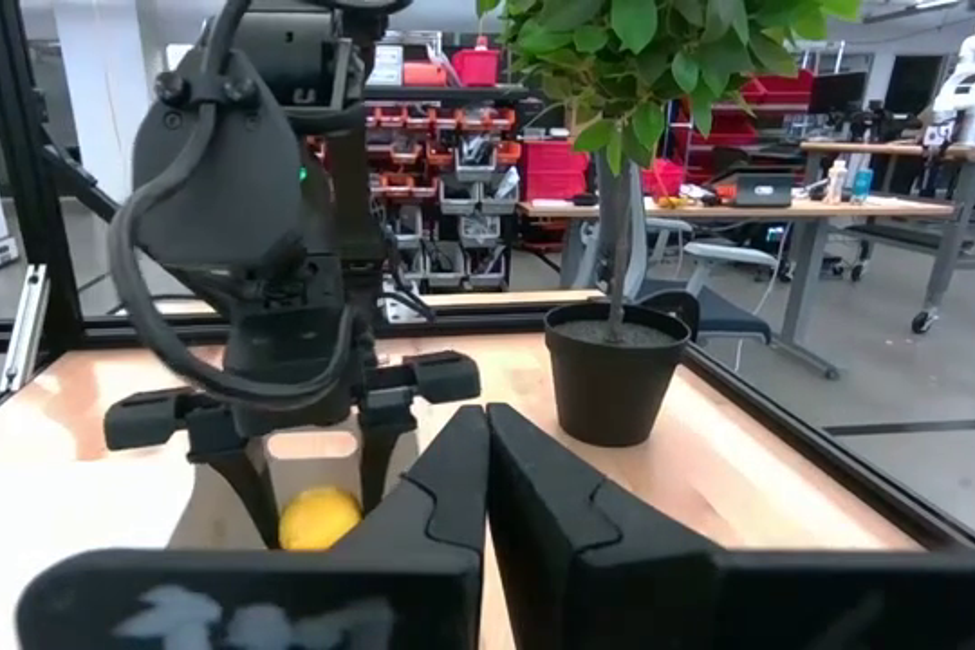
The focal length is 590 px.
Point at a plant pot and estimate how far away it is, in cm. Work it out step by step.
Pixel: (612, 378)
Edges: (553, 375), (672, 375)
Apparent size = 672 - 553 = 119 px
True size ≈ 9.4 cm
Distance = focal length × true size / apparent size = 590 × 9.4 / 119 = 46.6 cm
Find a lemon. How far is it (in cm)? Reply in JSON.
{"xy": [324, 513], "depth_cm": 30.3}
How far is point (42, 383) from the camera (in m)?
0.611
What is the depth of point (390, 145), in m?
2.415
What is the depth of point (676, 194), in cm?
255.2
